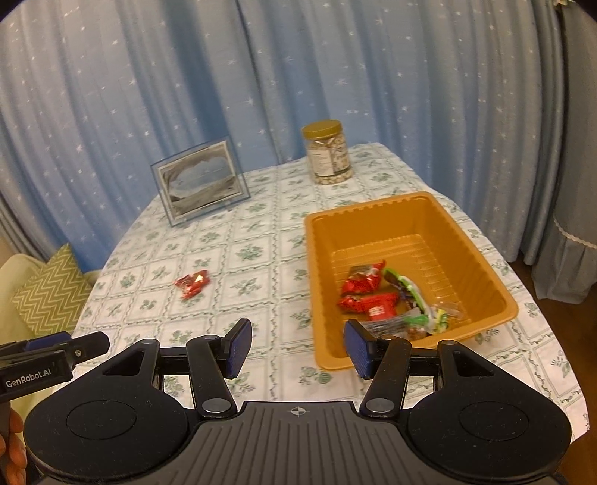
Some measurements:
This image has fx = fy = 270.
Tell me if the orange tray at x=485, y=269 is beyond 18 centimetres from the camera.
yes
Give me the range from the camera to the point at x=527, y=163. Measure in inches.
33.4 inches, roughly.
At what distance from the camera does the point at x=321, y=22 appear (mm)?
603 millimetres or so.
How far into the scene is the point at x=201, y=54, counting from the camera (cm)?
67.9 centimetres from the camera.
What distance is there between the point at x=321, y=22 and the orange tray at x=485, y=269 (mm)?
approx 793 millimetres
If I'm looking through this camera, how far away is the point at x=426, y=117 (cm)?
Maybe 83.6 centimetres.
